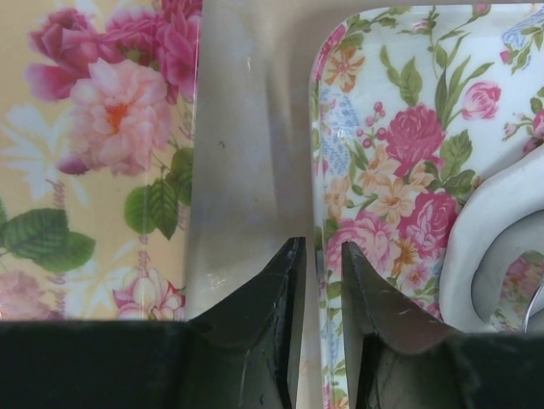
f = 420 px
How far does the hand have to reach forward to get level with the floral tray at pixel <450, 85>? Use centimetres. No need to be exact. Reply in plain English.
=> Counting only the direction the gripper points, the floral tray at pixel <450, 85> is ahead of the jaw tips by 5 centimetres.
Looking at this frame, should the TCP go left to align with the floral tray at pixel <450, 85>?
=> Nope.
